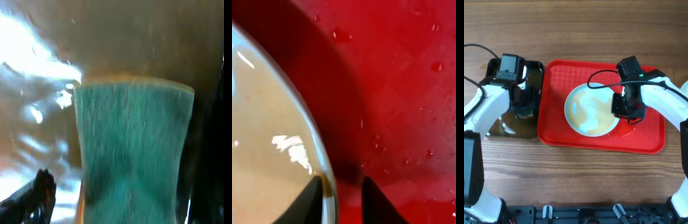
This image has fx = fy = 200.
[request] In gripper-forward terms, how far away is the teal sponge @ (131, 149) from the tips in cm?
[reply] 1.0 cm.
[request] What up/down adjustment of the end effector, in its own frame, centers it on the teal sponge @ (131, 149) in cm?
[reply] 1.3 cm up.
